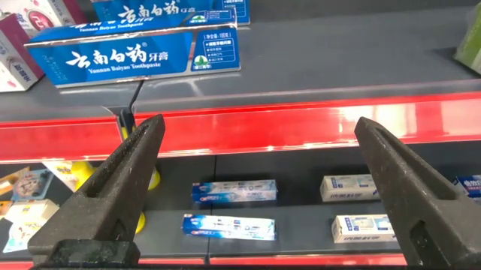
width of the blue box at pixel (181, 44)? That'd be about 52mm.
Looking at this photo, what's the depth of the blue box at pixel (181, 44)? It's roughly 215mm from the lens.
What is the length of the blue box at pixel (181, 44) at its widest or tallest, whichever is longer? About 181mm.
